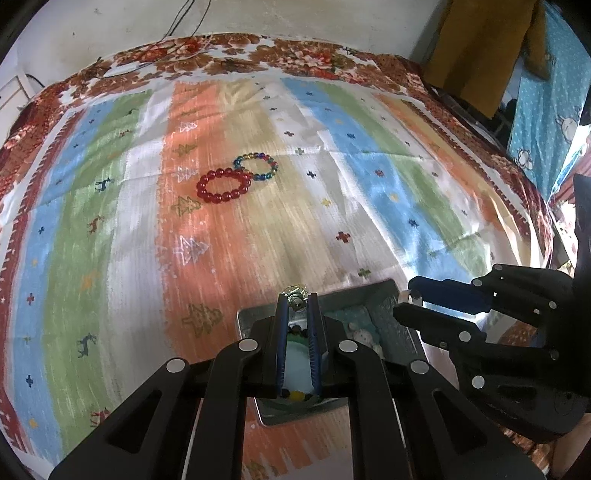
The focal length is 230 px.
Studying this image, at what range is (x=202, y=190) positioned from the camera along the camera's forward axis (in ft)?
0.995

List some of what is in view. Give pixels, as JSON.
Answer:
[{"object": "small gold ring", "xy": [295, 294]}]

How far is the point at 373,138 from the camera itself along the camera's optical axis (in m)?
0.479

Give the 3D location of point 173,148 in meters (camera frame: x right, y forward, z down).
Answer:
(-0.210, 0.341, -0.159)

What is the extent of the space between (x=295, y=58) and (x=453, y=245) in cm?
84.2

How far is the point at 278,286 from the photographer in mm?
249

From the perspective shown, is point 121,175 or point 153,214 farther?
point 121,175

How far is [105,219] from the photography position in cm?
24.2

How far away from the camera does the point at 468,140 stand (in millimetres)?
702

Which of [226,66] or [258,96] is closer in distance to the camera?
[258,96]

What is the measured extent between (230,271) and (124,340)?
0.467ft

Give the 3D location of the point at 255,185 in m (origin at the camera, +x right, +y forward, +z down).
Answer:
(-0.058, 0.326, -0.079)

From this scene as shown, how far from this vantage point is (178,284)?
0.736ft

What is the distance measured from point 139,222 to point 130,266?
0.065m

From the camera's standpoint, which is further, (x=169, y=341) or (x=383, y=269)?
(x=383, y=269)

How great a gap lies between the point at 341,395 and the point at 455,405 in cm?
3.8

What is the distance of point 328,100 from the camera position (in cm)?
56.3

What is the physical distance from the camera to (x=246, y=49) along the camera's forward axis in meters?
0.655
